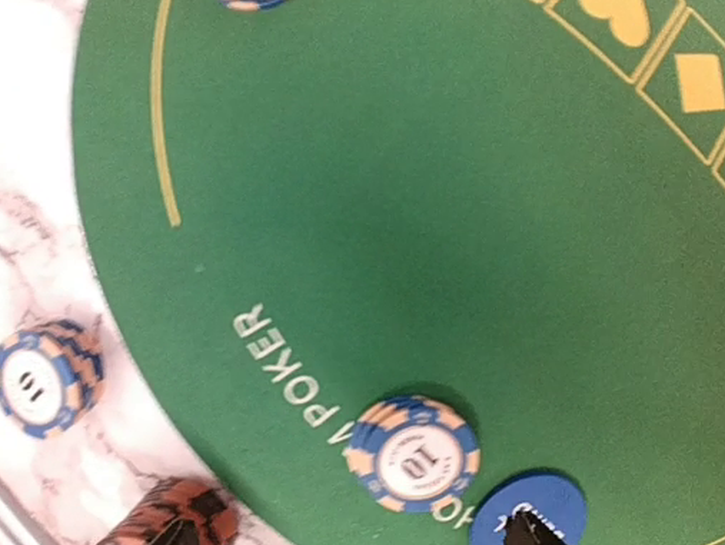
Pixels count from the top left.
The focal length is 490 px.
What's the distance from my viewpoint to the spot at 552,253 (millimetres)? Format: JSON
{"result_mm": 162}
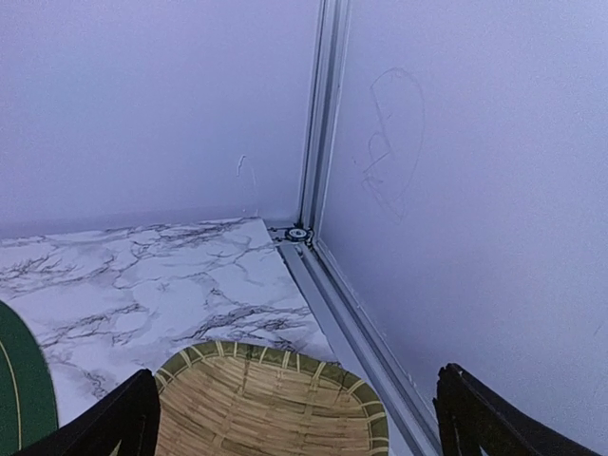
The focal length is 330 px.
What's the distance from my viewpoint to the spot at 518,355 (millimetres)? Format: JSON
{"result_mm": 183}
